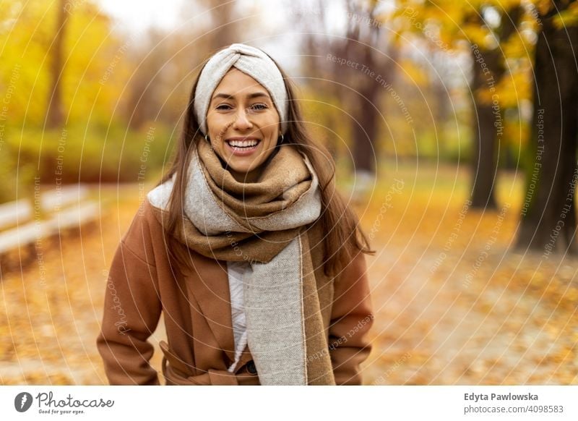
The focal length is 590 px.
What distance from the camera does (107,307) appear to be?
1.89m

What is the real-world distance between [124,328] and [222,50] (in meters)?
0.95

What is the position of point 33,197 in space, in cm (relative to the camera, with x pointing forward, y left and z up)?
(630, 275, 14)

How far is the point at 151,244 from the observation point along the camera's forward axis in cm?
186

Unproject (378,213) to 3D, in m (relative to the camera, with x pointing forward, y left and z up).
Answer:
(9.48, -1.46, -0.05)

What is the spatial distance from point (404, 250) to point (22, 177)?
14.7ft

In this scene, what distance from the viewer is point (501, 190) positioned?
1247 cm

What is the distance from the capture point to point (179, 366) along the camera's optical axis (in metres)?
2.04

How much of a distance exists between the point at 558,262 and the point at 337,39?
4400 millimetres

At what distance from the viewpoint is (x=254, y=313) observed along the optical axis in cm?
192

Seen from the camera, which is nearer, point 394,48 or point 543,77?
point 543,77

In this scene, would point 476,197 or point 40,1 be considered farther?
point 476,197

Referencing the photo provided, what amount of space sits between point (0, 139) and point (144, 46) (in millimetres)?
5238

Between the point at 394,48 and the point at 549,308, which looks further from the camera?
the point at 394,48

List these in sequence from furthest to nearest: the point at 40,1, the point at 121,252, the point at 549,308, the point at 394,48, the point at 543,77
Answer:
the point at 394,48, the point at 40,1, the point at 543,77, the point at 549,308, the point at 121,252

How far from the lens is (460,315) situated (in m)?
5.03

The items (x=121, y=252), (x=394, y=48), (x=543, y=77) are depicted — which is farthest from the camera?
(x=394, y=48)

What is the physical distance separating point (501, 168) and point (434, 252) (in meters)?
6.81

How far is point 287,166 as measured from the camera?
6.27ft

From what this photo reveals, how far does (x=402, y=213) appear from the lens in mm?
10891

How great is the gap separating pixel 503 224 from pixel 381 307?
3897 mm

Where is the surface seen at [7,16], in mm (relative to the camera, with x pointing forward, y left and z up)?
(4648, 2236, 1541)

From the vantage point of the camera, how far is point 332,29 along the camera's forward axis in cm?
636
